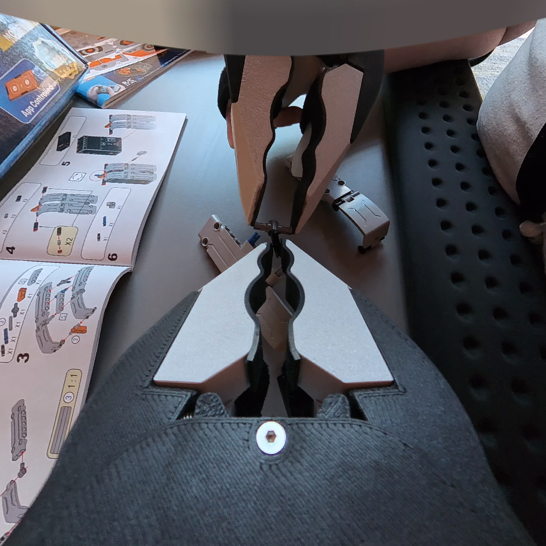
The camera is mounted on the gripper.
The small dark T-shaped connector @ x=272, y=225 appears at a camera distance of 15 cm.
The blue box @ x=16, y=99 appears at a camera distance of 20 cm.
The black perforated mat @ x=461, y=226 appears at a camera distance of 18 cm.
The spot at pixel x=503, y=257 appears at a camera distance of 17 cm.
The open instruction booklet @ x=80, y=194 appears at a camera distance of 22 cm.
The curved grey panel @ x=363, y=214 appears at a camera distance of 19 cm.
